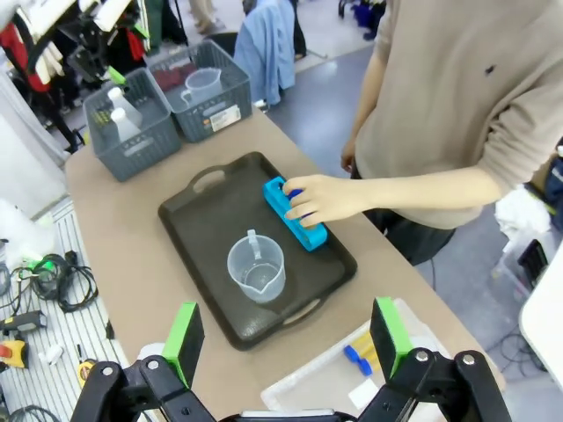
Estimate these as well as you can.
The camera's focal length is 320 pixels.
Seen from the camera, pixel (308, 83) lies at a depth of 92.5 inches.
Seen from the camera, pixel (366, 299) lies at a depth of 23.5 inches.
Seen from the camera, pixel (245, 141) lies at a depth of 32.6 inches.
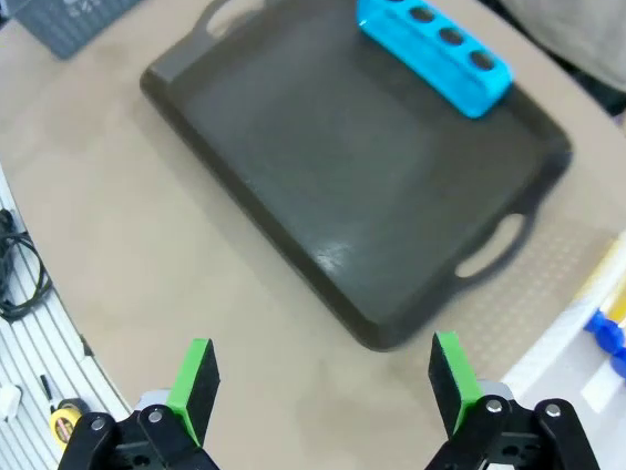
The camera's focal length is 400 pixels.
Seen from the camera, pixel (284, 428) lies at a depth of 13.0 inches.
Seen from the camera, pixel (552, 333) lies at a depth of 12.1 inches.
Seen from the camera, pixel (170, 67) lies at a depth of 16.2 inches.
